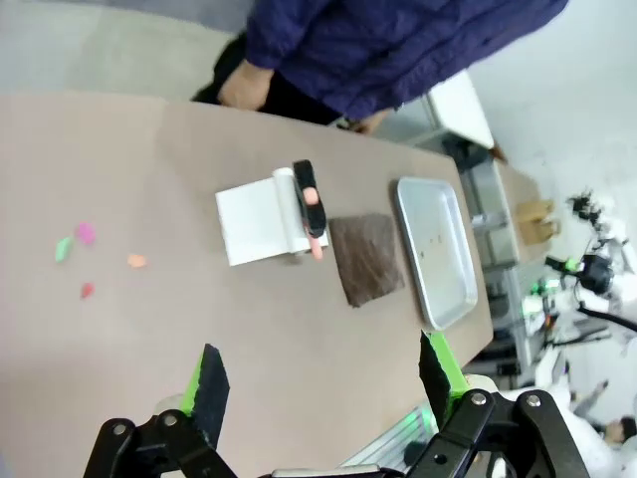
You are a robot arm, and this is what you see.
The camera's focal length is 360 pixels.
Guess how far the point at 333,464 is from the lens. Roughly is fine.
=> 21 inches
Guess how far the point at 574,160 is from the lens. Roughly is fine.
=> 119 inches
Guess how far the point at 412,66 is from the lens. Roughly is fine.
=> 23 inches
